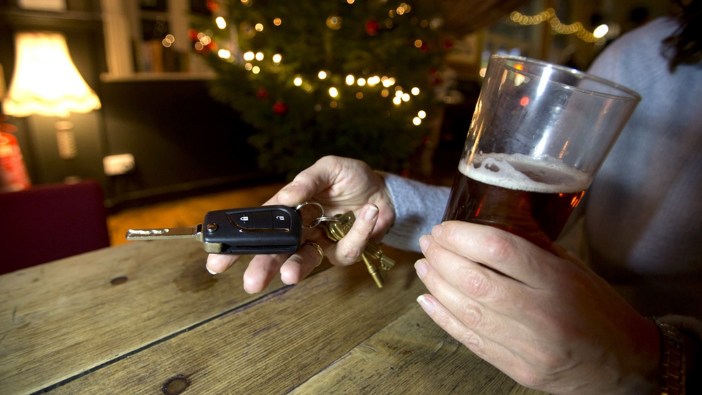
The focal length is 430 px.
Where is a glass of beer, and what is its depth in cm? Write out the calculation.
Location: (536, 146)
Opposite edges: (481, 222), (586, 74)
Size in the image = √((586 - 481)² + (222 - 74)²) = 181 px
True size ≈ 9.0 cm
Depth = focal length · true size / size in the image = 430 · 9.0 / 181 = 21.4 cm
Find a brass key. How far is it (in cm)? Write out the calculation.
Location: (367, 250)
Opposite edges: (334, 216), (387, 276)
Size in the image = √((387 - 334)² + (276 - 216)²) = 80 px
True size ≈ 5.2 cm
Depth = focal length · true size / size in the image = 430 · 5.2 / 80 = 27.9 cm
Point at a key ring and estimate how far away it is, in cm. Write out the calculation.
Location: (318, 218)
Opposite edges: (296, 206), (339, 221)
Size in the image = √((339 - 296)² + (221 - 206)²) = 46 px
True size ≈ 2.8 cm
Depth = focal length · true size / size in the image = 430 · 2.8 / 46 = 26.2 cm
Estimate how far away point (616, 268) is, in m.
0.323
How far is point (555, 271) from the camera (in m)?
0.179
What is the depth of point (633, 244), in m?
0.315
